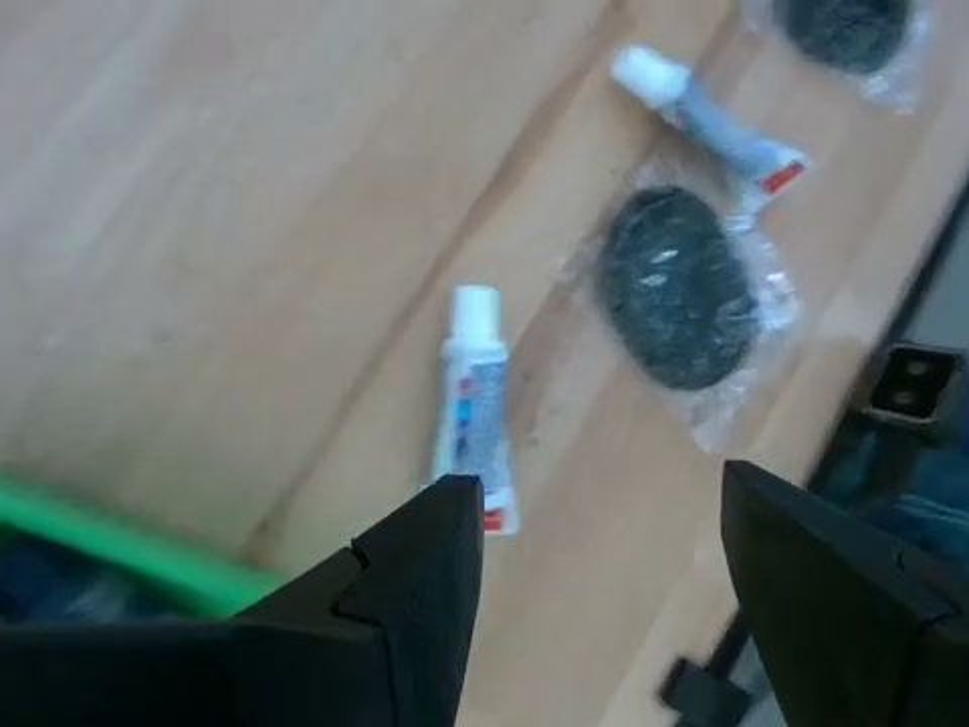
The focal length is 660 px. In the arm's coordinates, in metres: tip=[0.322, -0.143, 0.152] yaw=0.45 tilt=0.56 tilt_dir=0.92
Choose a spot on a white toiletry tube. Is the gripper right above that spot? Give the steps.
White toiletry tube: at (473, 445)
Spot straight below the gripper: (361, 382)
Offset right in the picture ≈ 0.037 m
Offset up in the picture ≈ -0.025 m
Picture right, in the arm's axes = (cos(yaw), sin(yaw)) = (cos(0.45), sin(0.45)) = (0.900, 0.435)
Picture up, in the arm's axes = (-sin(yaw), cos(yaw)) = (-0.435, 0.900)
Move = offset right × picture right + offset up × picture up = 0.037 × (0.900, 0.435) + (-0.025) × (-0.435, 0.900) = (0.044, -0.006) m
New position = tip + move = (0.322, -0.143) + (0.044, -0.006) = (0.366, -0.149) m
Length of the move = √(0.044² + (-0.006)²) = 0.044 m
Lined up (within 0.02 m)? 0.044 ≥ 0.02, so no
